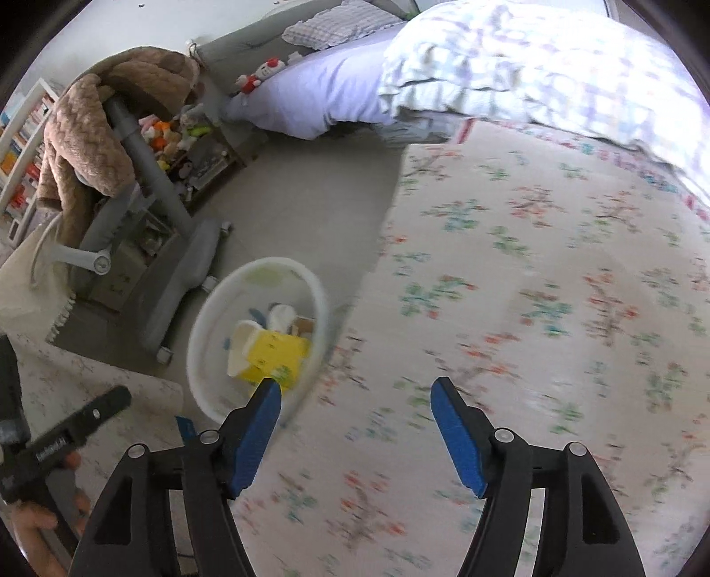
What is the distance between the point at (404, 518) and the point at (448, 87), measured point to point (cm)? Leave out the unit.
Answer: 47.8
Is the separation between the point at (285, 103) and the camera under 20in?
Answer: no
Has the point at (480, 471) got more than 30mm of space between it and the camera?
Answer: yes
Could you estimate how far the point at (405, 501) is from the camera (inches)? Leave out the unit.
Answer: 5.3
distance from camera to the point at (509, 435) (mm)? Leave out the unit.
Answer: 70
